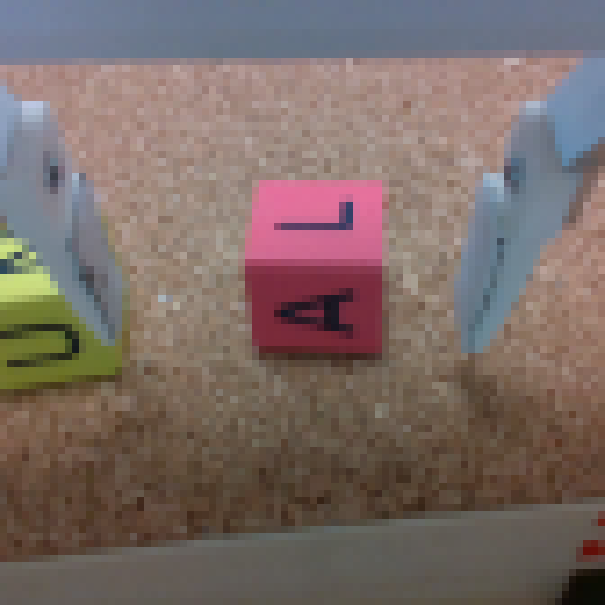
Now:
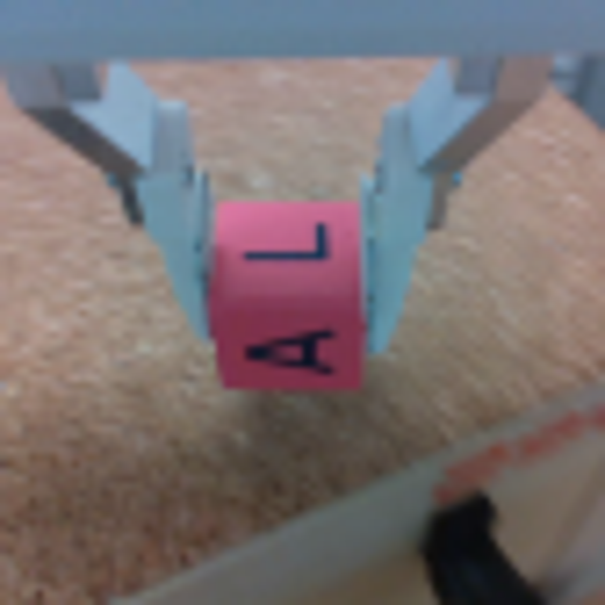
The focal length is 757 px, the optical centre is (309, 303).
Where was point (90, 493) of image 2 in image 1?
[216, 421]
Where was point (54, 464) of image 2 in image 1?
[192, 383]
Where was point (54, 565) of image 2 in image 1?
[163, 478]
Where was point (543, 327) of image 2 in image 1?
out of view
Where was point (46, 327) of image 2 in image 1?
[224, 255]
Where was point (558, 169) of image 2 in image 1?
out of view
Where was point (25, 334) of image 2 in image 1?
[202, 257]
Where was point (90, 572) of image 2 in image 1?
[194, 496]
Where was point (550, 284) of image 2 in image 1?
out of view
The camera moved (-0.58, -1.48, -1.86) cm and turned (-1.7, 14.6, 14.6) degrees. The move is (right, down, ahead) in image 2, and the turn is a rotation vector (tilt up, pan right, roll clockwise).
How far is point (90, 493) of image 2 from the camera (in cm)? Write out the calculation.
Match in image 1: (216, 421)
Lens distortion: small
Without the rotation = (216, 421) rotated by (1.7, -14.6, -14.6) degrees = (45, 451)
Parallax in x = 45 - 90 = -45 px
Pixels from centre = 45 - 309 = -264 px
Depth = (focal length * move right - pixels from centre * move ahead) / parallax = (757 * (-0.58) - (-264) * (-1.86)) / (-45) = (-439.06 - 491.04) / (-45) = -930.1 / (-45) = 20.7 cm
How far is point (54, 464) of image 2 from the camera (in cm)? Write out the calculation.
Match in image 1: (192, 383)
Lens distortion: small
Without the rotation = (192, 383) rotated by (1.7, -14.6, -14.6) degrees = (8, 420)
Parallax in x = 8 - 54 = -46 px
Pixels from centre = 8 - 309 = -301 px
Depth = (focal length * move right - pixels from centre * move ahead) / parallax = (757 * (-0.58) - (-301) * (-1.86)) / (-46) = (-439.06 - 559.86) / (-46) = -998.92 / (-46) = 21.7 cm
